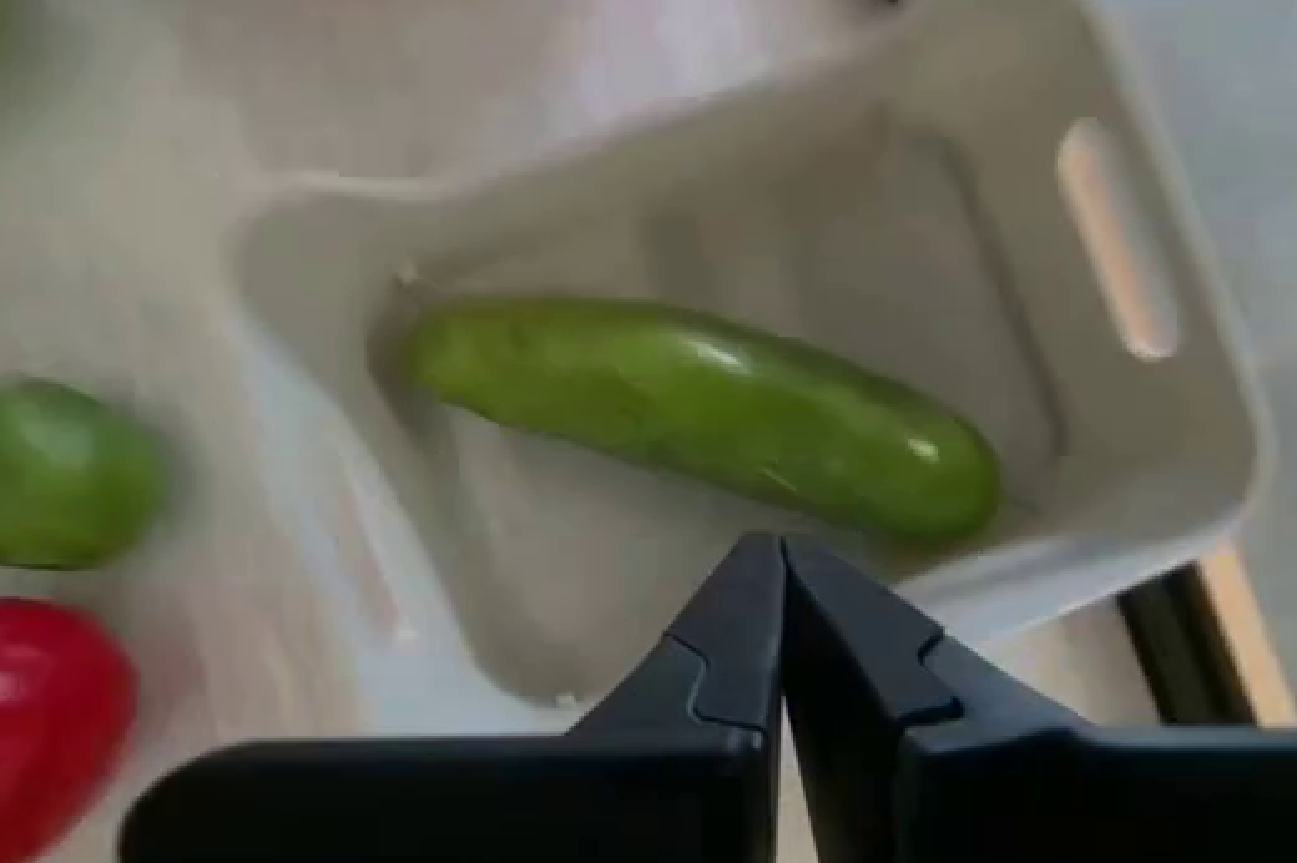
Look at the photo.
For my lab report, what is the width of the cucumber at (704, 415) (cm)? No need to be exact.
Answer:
4 centimetres
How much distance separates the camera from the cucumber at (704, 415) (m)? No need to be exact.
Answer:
0.20 metres
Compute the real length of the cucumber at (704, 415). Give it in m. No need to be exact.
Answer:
0.16 metres
